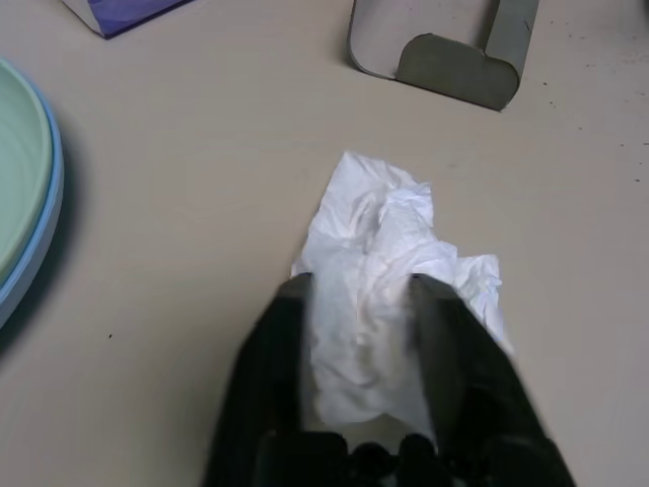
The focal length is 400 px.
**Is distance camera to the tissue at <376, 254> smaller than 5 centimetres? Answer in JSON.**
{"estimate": false}

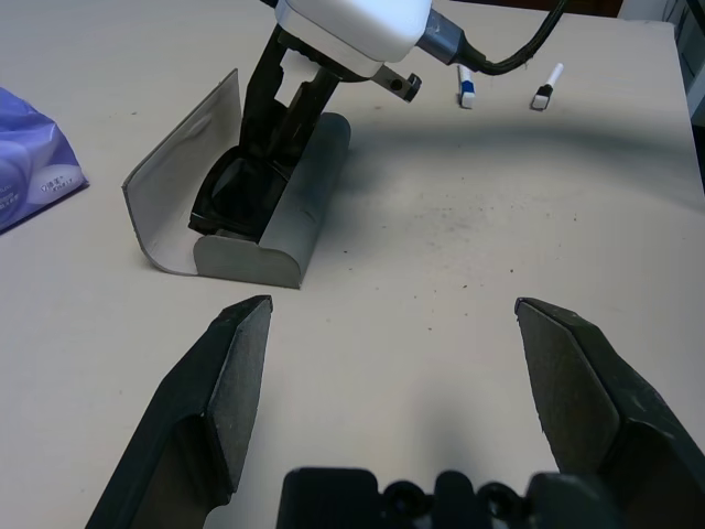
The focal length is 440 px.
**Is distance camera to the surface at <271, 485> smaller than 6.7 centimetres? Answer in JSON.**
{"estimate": false}

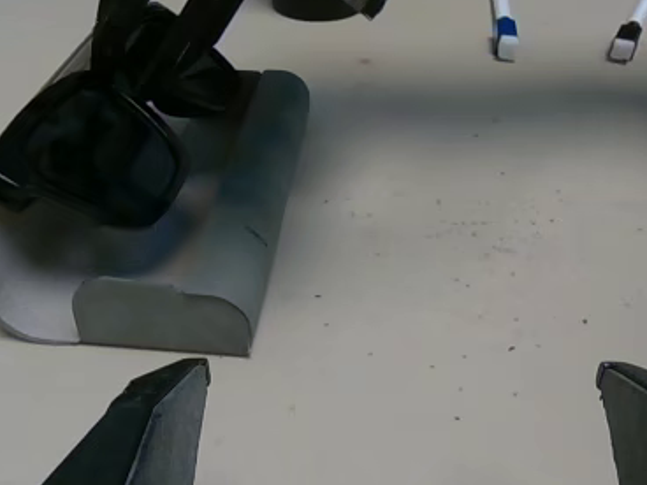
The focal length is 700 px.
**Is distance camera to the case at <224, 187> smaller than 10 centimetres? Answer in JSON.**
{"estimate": false}

